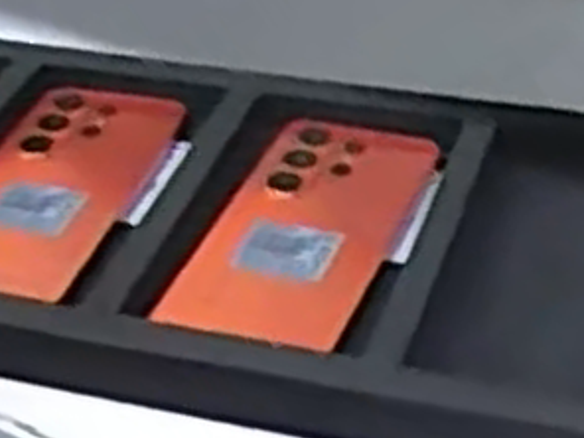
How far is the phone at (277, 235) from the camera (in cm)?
66.0
